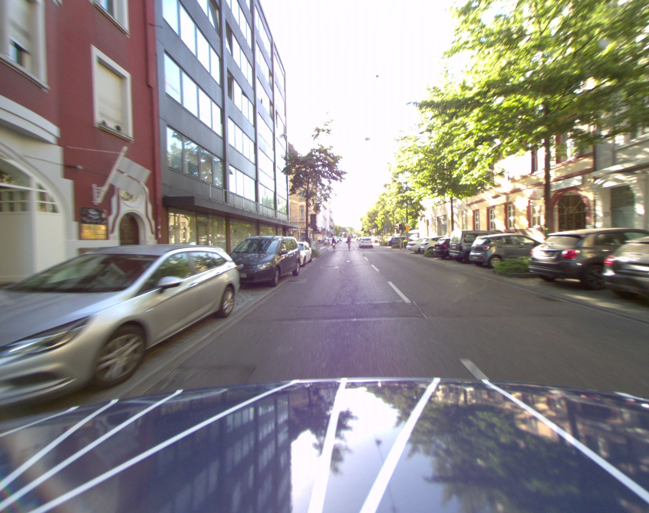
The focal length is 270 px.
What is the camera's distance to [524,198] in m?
17.9

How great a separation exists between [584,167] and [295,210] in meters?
43.9

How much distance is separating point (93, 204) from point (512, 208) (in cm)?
2426

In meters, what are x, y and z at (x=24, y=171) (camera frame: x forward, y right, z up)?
(6.75, -6.83, 1.97)

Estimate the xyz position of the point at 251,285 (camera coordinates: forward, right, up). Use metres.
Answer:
(8.58, -2.17, -0.85)

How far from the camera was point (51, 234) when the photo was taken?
24.2ft

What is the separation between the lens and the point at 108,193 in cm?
890

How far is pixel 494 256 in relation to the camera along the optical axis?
37.4ft

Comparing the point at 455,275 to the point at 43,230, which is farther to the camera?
the point at 455,275

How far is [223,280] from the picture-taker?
581 centimetres

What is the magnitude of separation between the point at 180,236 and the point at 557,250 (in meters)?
14.0

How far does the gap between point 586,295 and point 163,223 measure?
14.4 metres

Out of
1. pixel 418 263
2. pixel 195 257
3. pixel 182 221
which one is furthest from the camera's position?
pixel 418 263

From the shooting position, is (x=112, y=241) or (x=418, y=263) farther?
(x=418, y=263)

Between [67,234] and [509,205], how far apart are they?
24319mm

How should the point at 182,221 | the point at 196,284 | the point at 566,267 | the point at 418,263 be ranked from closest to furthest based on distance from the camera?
the point at 196,284 → the point at 566,267 → the point at 182,221 → the point at 418,263

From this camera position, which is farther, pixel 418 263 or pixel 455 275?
pixel 418 263

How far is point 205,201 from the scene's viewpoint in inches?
572

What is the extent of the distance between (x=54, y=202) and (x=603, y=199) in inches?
817

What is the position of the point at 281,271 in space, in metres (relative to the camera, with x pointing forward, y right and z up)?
(9.85, -1.47, -0.51)

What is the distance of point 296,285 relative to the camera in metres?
10.4

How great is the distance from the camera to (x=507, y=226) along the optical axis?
66.3 ft

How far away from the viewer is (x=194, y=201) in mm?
11359
